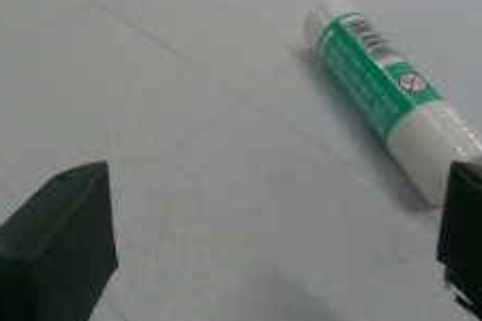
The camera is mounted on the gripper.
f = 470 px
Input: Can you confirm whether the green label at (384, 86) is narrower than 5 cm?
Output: yes
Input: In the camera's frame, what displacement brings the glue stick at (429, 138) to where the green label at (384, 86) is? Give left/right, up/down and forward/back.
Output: left 1.0 cm, up 1.9 cm, forward 1.5 cm
